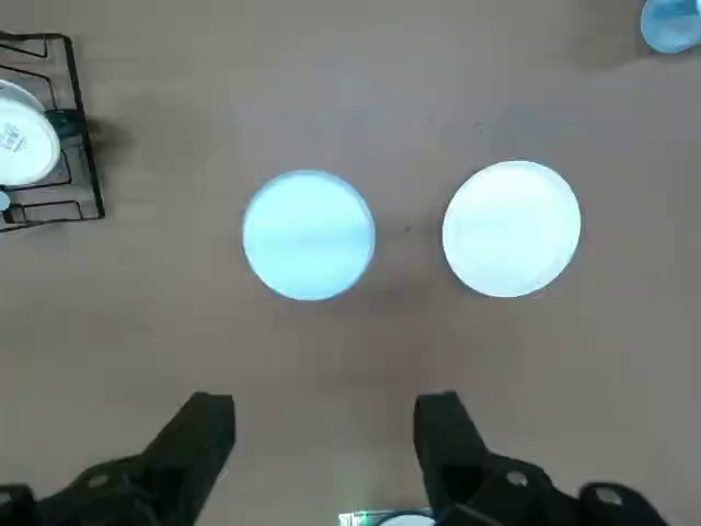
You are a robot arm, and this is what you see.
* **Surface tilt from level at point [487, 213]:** 1°
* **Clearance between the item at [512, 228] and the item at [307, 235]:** 10 cm
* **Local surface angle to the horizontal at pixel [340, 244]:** 8°
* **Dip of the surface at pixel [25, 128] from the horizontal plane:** 40°
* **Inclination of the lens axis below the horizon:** 76°
